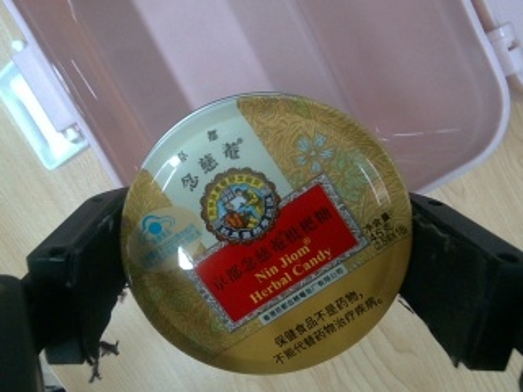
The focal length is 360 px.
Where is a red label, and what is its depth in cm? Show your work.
Position in the image: (249, 273)
Edge pixels: (214, 294), (338, 213)
Apparent size = √((338 - 214)² + (294 - 213)²) = 148 px
Real size ≈ 3.3 cm
Depth = focal length × real size / apparent size = 360 × 3.3 / 148 = 8.0 cm
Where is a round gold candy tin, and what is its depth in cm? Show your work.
Position in the image: (265, 232)
Edge pixels: (164, 336), (368, 132)
Apparent size = √((368 - 164)² + (336 - 132)²) = 288 px
Real size ≈ 6.5 cm
Depth = focal length × real size / apparent size = 360 × 6.5 / 288 = 8.1 cm
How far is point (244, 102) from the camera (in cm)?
7.5
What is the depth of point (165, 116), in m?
0.257
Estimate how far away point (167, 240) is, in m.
0.079
